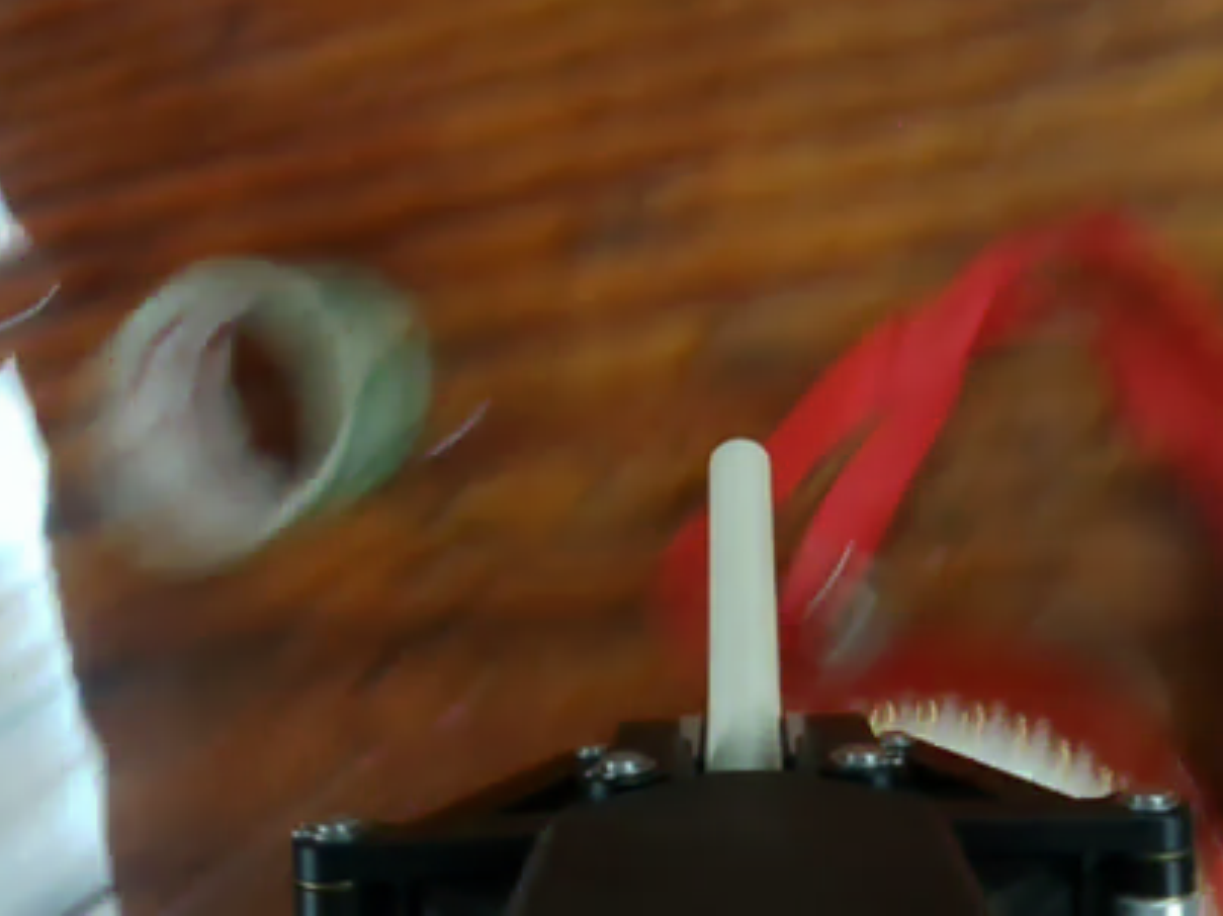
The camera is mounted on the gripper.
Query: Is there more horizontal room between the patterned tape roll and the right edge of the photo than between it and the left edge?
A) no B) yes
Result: B)
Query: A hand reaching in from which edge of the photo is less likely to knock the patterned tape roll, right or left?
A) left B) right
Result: B)
